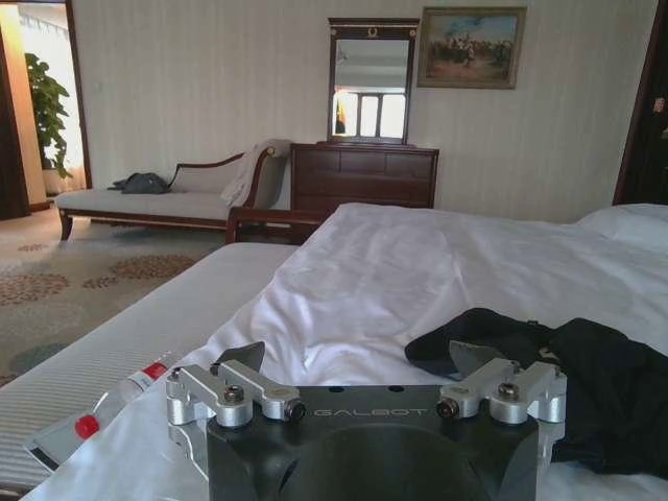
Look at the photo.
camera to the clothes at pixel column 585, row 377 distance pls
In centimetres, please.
~45.1 cm
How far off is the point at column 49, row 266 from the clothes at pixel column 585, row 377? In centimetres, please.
~316.5 cm
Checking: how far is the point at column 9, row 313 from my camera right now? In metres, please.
~2.045 m
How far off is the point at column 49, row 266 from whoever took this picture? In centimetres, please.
~273.3 cm
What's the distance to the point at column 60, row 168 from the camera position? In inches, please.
~189.7 in
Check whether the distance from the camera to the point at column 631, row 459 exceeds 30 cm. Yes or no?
yes
